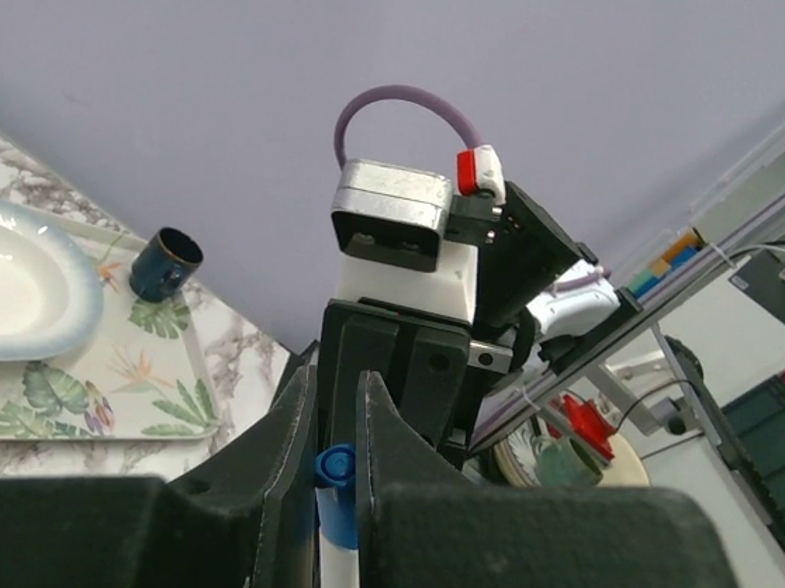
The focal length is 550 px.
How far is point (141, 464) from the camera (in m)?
0.533
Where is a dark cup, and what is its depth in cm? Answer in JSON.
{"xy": [169, 260], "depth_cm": 64.5}
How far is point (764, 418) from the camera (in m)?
2.475
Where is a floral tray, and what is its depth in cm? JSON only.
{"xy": [138, 383], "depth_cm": 59.0}
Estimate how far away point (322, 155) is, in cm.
75.5
